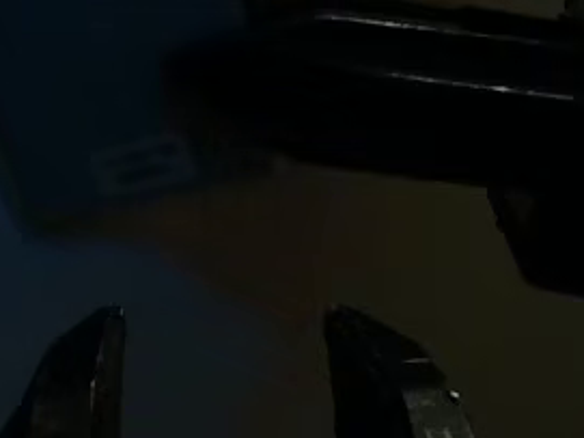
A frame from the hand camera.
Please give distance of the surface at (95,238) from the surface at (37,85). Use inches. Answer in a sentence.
It's about 1.6 in.

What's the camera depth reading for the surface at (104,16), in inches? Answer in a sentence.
I'd estimate 6.0 in.

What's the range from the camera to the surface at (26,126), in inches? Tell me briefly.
Depth: 6.4 in.

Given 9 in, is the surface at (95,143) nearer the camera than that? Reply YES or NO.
YES

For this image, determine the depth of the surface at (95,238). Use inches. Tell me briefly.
Looks like 7.3 in.

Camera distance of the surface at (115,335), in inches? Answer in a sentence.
I'd say 4.2 in.

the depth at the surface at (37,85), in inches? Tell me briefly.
Roughly 6.2 in.

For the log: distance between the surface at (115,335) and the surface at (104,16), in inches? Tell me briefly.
Estimated: 2.7 in.

